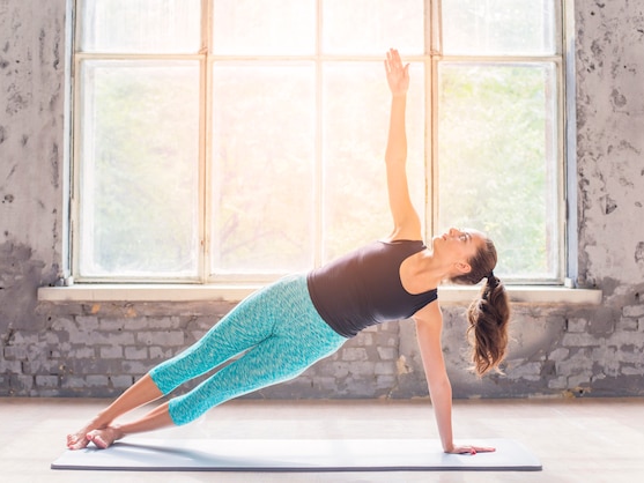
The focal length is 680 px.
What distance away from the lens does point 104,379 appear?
4090 mm

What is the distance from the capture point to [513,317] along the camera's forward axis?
4.15m

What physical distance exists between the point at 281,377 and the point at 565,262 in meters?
2.39

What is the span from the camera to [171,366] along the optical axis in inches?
109

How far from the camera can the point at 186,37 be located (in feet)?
14.4

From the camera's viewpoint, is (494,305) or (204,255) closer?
(494,305)

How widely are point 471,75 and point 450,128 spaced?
37 centimetres

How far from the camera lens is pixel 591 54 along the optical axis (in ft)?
14.0

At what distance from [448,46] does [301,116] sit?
1.05 metres

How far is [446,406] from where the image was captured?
2.71 metres

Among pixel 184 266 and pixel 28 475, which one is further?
pixel 184 266

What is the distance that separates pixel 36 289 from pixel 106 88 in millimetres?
1355

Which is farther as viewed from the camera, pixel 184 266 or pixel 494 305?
pixel 184 266

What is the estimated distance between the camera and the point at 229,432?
326cm

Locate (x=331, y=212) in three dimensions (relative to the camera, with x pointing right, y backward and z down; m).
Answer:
(0.06, -4.34, -0.19)

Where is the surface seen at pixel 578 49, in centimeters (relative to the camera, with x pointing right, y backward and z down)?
(161, -426, -120)

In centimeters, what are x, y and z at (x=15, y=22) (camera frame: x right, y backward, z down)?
(-189, -419, -135)

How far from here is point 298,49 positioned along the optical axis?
4.37 metres

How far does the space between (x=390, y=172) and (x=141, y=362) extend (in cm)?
213

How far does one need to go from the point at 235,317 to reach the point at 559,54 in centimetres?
294

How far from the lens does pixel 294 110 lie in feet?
14.3
